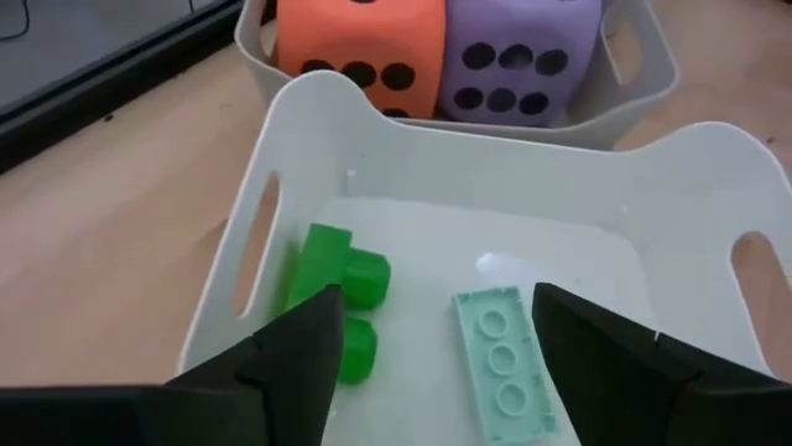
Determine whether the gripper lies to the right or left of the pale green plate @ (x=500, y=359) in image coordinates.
left
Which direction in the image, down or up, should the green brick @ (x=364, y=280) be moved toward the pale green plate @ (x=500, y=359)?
down
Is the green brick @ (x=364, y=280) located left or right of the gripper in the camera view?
left
